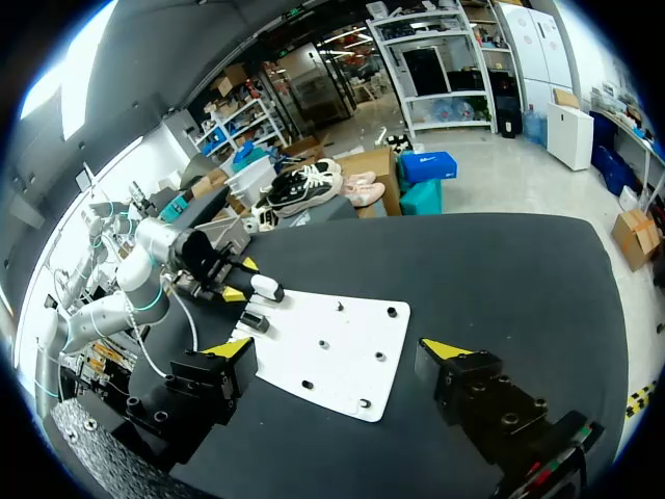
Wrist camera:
The camera's distance to pixel x=165, y=195 comes out to 11ft.
The camera's distance to pixel x=200, y=161 comes out to 11ft.
The camera's distance to pixel x=431, y=151 comes out to 7ft.
The camera's distance to pixel x=475, y=126 comes out to 7ft.
The camera's distance to pixel x=468, y=152 comes out to 6ft.
The camera's distance to pixel x=285, y=85 comes out to 9ft.
